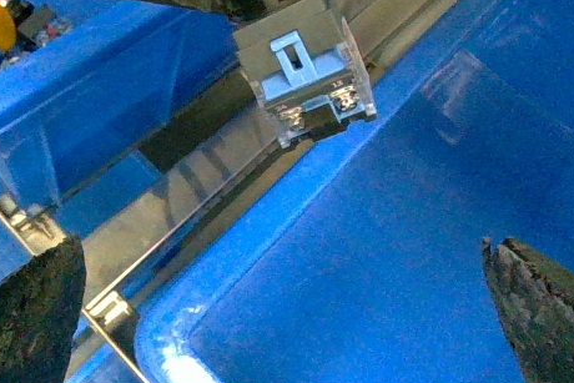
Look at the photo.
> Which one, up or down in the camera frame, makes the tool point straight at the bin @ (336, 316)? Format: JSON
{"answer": "down"}
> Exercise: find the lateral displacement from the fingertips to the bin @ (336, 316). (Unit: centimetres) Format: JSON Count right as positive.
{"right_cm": 6.1}
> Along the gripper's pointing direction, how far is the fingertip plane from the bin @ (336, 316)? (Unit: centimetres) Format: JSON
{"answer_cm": 17.7}
